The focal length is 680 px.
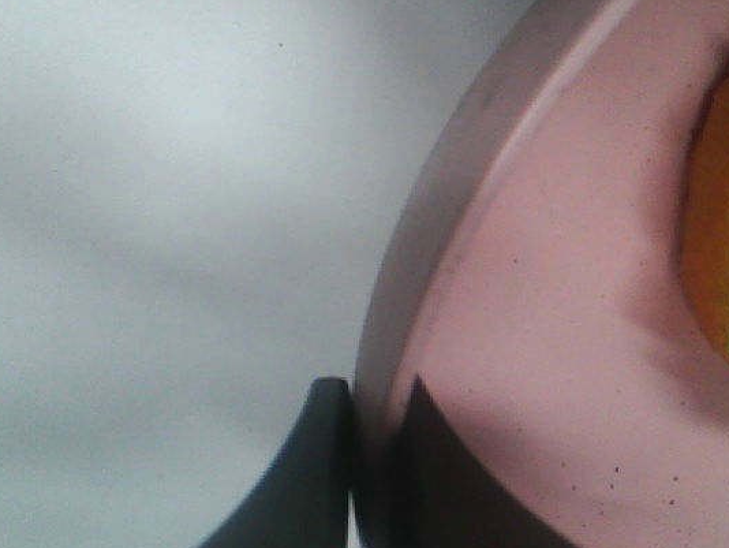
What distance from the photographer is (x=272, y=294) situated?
23.4 cm

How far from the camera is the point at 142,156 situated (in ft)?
0.649

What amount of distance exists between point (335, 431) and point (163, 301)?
0.450 ft

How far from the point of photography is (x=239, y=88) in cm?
20.0

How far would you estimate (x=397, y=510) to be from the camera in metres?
0.093

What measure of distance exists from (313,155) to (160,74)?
2.06 inches

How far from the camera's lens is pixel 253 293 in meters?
0.231

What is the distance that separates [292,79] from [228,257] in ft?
0.198

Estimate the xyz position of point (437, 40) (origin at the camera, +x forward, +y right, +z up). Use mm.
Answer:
(218, 23, 75)

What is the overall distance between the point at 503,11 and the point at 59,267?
0.161m

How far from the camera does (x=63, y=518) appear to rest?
0.789 feet

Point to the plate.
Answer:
(557, 355)

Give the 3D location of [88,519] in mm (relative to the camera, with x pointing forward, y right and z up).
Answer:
(244, -97, -86)

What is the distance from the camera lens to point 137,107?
192 millimetres

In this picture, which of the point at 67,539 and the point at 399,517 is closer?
the point at 399,517

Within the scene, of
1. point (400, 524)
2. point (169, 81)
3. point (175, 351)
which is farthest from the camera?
point (175, 351)

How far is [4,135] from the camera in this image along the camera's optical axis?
0.182m

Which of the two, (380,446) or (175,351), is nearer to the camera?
(380,446)
